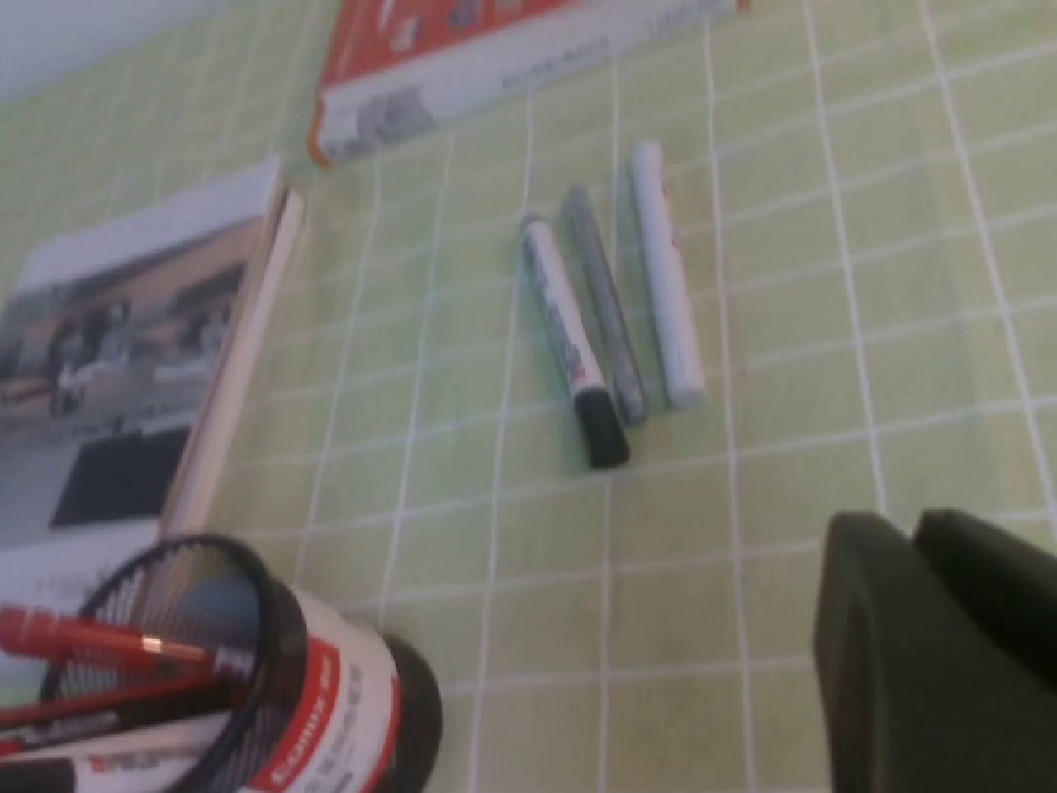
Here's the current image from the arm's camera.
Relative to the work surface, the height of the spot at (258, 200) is 3 cm.
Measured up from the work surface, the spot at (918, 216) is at 0 cm.
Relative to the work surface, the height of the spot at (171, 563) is 9 cm.
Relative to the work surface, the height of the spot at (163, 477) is 3 cm.
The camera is 30 cm above the work surface.
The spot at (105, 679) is 9 cm above the work surface.
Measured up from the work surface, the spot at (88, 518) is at 3 cm.
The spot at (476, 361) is 0 cm above the work surface.
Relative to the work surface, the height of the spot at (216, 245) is 3 cm.
